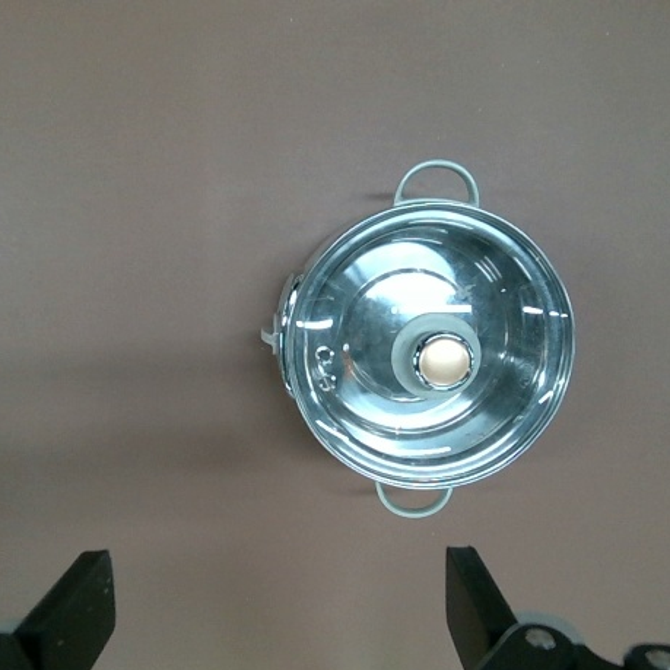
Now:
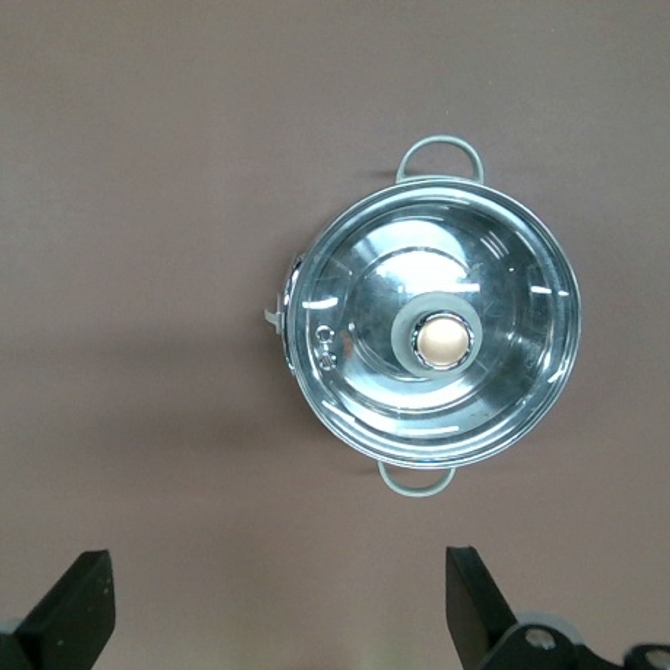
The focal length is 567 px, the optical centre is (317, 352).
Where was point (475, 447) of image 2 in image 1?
[471, 467]
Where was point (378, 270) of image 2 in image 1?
[372, 291]
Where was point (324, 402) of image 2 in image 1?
[321, 423]
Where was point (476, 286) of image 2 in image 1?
[468, 307]
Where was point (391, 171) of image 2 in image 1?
[386, 193]
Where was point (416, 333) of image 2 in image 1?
[418, 354]
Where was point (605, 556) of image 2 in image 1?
[595, 573]
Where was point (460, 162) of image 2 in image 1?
[456, 186]
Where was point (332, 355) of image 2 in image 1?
[331, 376]
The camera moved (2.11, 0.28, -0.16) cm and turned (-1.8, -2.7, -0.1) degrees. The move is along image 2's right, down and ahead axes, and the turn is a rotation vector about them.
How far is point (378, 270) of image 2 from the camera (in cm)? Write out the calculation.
Match in image 1: (372, 291)
Lens distortion: small
Corrected for the turn = (372, 291) rotated by (1.8, 2.7, 0.1) degrees = (400, 273)
Shift in x = 400 - 378 = 22 px
Pixels from centre = 400 - 317 = 83 px
Depth = (focal length × move right - pixels from centre × move ahead) / shift = (567 × 2.11 - 83 × (-0.16)) / 22 = (1196.37 - (-13.28)) / 22 = 1209.65 / 22 = 55.0 cm
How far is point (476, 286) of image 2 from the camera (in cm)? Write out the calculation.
Match in image 1: (468, 307)
Lens distortion: small
Corrected for the turn = (468, 307) rotated by (1.8, 2.7, 0.1) degrees = (498, 289)
Shift in x = 498 - 476 = 22 px
Pixels from centre = 498 - 317 = 181 px
Depth = (focal length × move right - pixels from centre × move ahead) / shift = (567 × 2.11 - 181 × (-0.16)) / 22 = (1196.37 - (-28.96)) / 22 = 1225.33 / 22 = 55.7 cm
